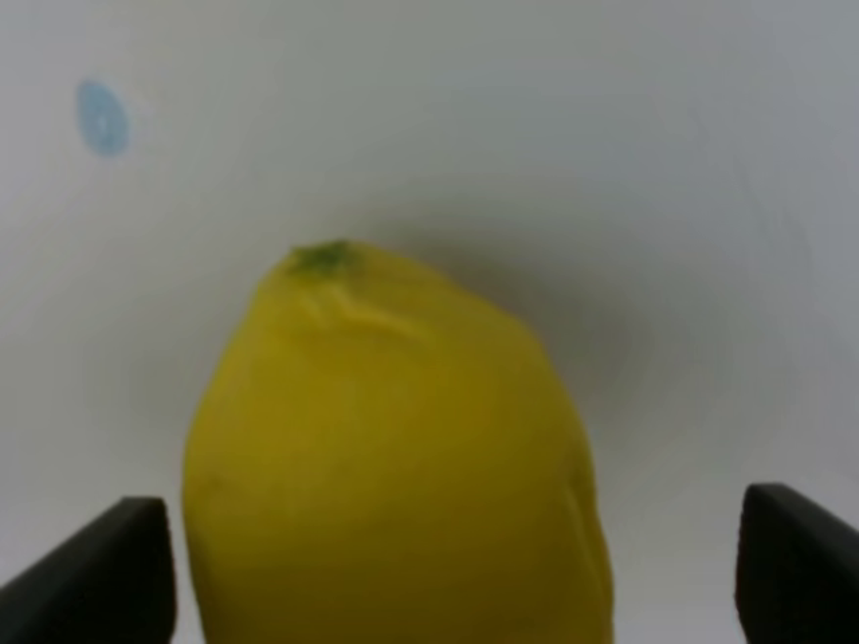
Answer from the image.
### What distance lies between the lemon and the tips of the gripper? A rough figure will do. Spell it out.
One inch.

